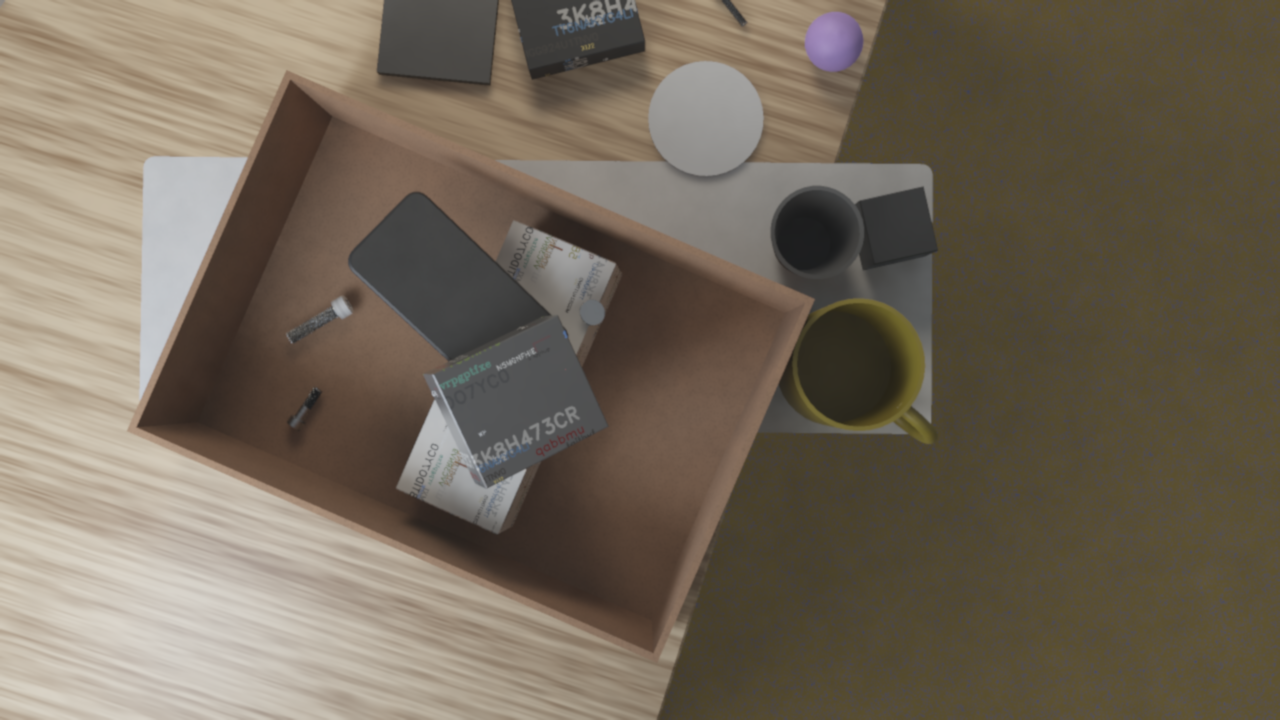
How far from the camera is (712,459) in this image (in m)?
0.96

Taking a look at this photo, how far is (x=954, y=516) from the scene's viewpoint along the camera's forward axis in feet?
5.39

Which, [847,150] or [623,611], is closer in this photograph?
[623,611]

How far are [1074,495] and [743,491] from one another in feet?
1.40

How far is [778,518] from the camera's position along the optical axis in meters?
1.64

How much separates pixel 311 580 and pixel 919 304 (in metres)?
0.50

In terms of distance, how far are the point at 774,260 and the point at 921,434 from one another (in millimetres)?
177

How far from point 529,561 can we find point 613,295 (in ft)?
0.68

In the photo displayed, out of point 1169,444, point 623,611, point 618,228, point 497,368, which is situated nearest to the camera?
point 497,368

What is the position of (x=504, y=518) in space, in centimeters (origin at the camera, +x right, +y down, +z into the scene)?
(-9.4, 11.0, 88.9)

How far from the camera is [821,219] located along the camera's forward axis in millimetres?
951

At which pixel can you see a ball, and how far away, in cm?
[834,41], 92.4 cm

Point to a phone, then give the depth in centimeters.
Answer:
(441, 279), 86.3 centimeters

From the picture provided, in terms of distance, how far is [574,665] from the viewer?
3.140 feet

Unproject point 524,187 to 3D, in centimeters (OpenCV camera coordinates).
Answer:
(-7.9, -11.9, 88.1)

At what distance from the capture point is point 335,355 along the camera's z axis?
958 millimetres

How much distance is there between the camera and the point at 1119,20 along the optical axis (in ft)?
5.43

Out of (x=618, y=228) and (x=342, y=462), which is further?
(x=342, y=462)

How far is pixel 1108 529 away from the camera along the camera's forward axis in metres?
1.64
